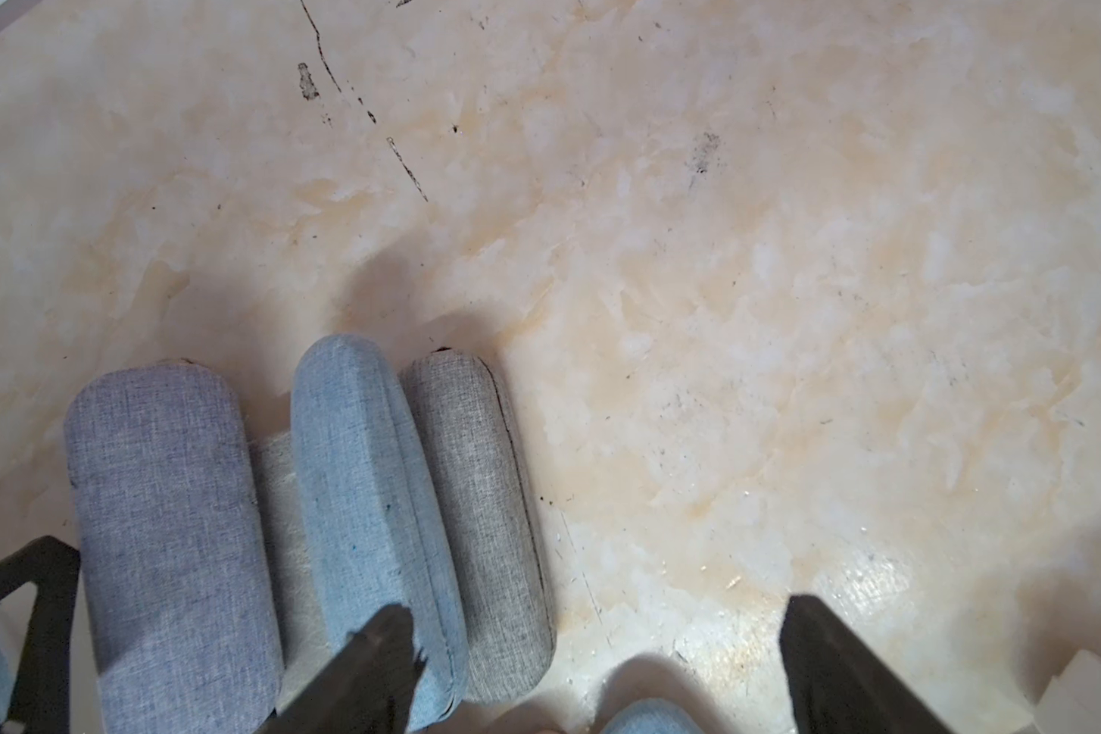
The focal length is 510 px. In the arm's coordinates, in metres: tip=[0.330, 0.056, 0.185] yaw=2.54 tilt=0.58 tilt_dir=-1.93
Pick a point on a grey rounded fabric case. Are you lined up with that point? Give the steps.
Grey rounded fabric case: at (450, 386)
Where the gripper would land: (648, 494)
Gap right in the picture ~ -0.095 m
Gap up in the picture ~ 0.051 m
Picture right, in the arm's axes = (cos(yaw), sin(yaw)) = (cos(2.54), sin(2.54)) = (-0.824, 0.566)
Picture up, in the arm's axes = (-sin(yaw), cos(yaw)) = (-0.566, -0.824)
Move = gap right * picture right + gap up * picture up = -0.095 * (-0.824, 0.566) + 0.051 * (-0.566, -0.824) = (0.049, -0.096) m
Goal = tip + move = (0.330, 0.056) + (0.049, -0.096) = (0.379, -0.040) m
Distance to move = sqrt(0.049**2 + (-0.096)**2) = 0.108 m
Lined up (within 0.02 m)? 0.108 >= 0.02, so no
